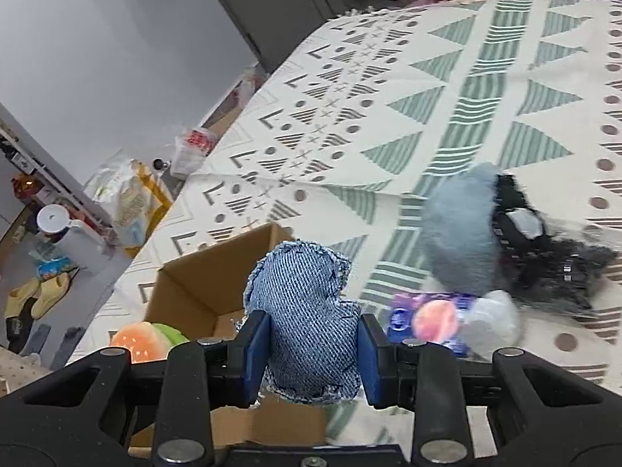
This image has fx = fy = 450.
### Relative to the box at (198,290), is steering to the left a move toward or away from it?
Toward

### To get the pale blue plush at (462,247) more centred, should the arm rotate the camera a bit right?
Yes

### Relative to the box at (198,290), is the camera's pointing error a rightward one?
Yes

